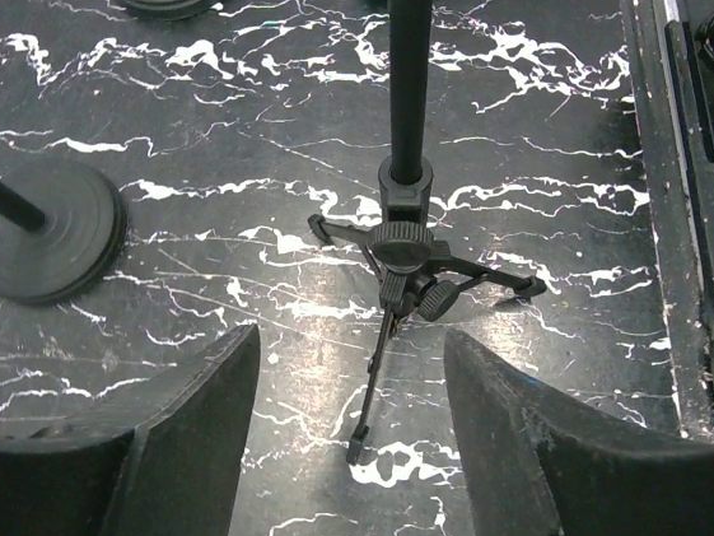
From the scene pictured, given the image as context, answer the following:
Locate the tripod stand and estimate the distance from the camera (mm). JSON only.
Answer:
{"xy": [405, 243], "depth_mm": 222}

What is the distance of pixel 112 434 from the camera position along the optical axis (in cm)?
6.6

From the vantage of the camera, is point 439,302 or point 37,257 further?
point 37,257

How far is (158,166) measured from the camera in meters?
0.375

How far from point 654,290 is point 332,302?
217 mm

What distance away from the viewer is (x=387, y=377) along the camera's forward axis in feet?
1.044

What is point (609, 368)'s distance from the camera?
31.6cm

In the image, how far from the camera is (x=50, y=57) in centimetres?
41.3

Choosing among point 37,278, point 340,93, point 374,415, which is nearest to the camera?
point 374,415

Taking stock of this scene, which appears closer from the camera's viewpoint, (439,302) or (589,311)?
(439,302)

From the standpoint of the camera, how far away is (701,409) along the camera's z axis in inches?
12.40

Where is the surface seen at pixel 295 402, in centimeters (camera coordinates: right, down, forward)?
(-3.9, 8.6, 31.4)

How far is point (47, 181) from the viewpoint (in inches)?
13.96

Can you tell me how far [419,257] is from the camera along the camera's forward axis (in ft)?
0.768

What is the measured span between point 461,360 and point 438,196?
250mm

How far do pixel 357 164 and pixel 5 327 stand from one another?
0.270 m

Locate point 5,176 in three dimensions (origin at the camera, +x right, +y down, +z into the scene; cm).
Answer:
(-25.7, -6.7, 36.2)

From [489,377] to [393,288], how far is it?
6.46 inches
